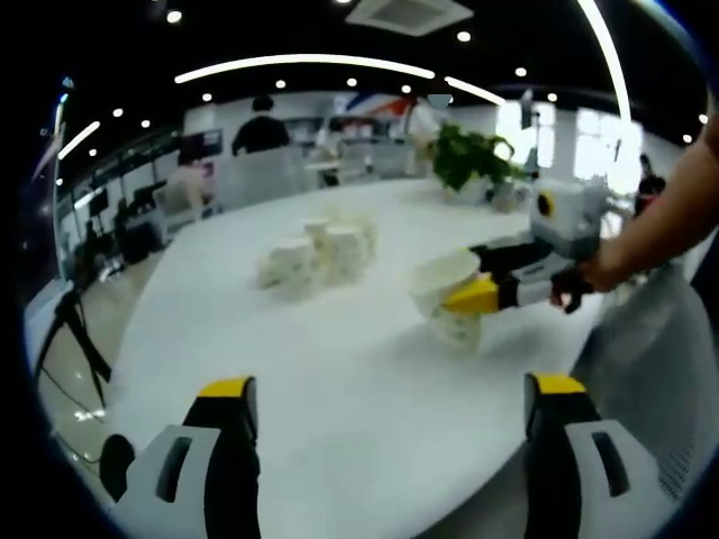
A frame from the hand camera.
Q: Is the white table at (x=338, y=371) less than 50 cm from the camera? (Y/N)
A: Y
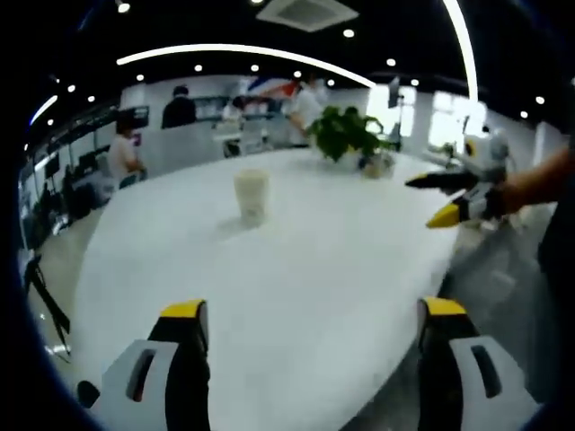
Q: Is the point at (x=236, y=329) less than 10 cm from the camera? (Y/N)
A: N
